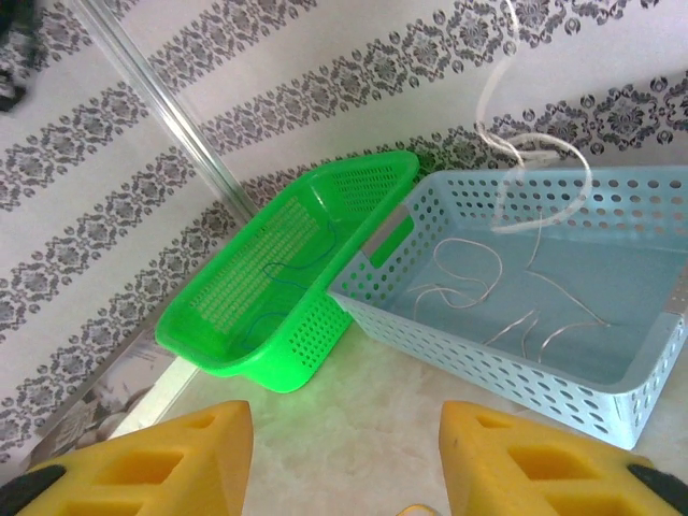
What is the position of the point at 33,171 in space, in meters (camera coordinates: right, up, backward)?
(-0.482, 0.142, -0.650)

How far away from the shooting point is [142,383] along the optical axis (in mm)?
583

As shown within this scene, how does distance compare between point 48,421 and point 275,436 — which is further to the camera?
point 48,421

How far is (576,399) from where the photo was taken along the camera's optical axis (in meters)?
0.261

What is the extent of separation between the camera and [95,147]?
71.1 centimetres

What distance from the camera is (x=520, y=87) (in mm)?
457

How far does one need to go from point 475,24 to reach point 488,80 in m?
0.061

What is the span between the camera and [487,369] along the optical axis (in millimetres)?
318

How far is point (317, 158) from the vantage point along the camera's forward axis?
70.4 cm

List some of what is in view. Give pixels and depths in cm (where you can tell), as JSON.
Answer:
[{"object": "blue basket", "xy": [506, 364], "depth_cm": 28.8}, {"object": "green basket", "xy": [280, 355], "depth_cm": 42.4}, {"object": "thin dark wire", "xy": [284, 264]}]

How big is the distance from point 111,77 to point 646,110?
78.9 cm

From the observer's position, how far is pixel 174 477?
0.200 ft

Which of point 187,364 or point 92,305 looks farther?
point 92,305

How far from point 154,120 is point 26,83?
194 mm

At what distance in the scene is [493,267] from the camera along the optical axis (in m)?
0.459

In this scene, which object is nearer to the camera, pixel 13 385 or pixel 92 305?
pixel 13 385

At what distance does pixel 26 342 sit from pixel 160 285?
22.3cm

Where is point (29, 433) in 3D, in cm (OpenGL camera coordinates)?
(-48.6, -26.4, -64.5)
